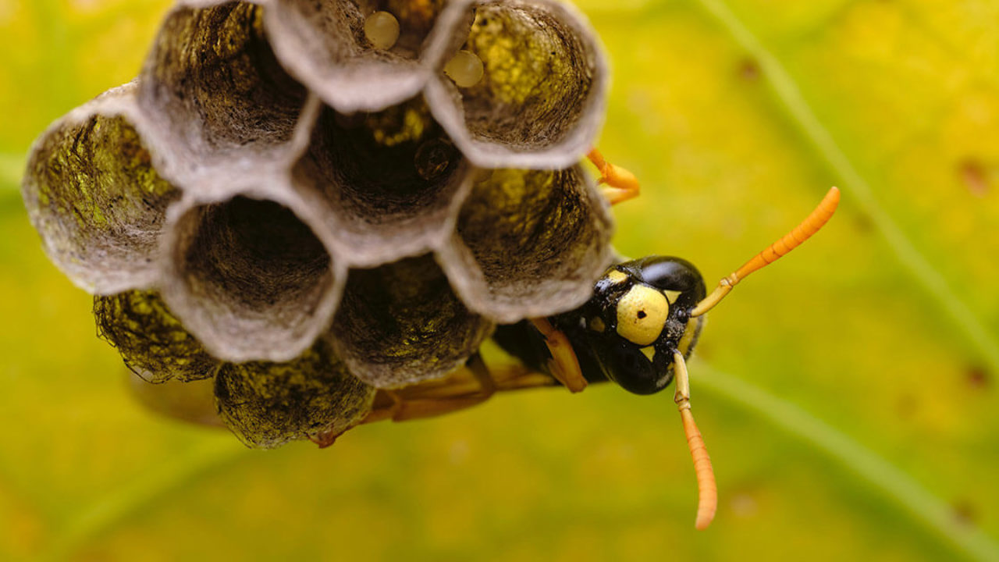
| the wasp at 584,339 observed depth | 0.039 meters |
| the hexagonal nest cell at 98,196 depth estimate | 0.033 meters |
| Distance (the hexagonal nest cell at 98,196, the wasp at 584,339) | 0.015 meters |
